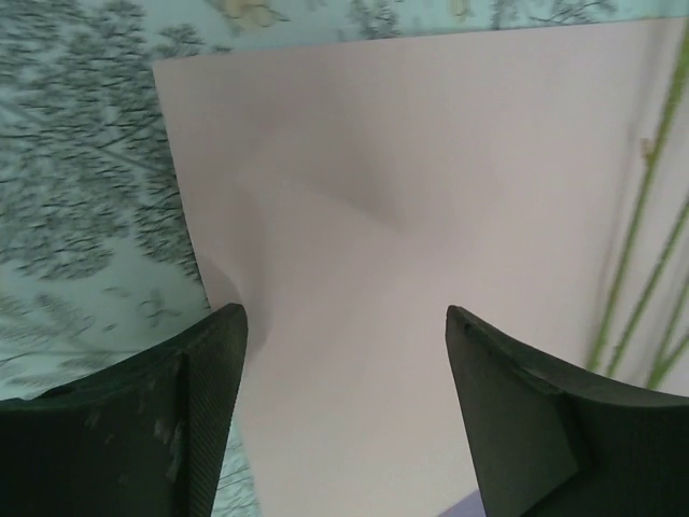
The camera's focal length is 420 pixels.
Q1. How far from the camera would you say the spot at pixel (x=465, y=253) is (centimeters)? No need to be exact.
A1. 20 cm

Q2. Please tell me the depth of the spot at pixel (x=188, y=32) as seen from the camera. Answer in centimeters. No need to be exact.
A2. 12 cm

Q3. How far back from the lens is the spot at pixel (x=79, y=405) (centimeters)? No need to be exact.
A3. 7 cm

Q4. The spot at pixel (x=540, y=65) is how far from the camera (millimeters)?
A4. 191 mm

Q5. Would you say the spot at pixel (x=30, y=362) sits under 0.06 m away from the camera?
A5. No

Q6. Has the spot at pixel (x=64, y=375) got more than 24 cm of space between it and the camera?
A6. No

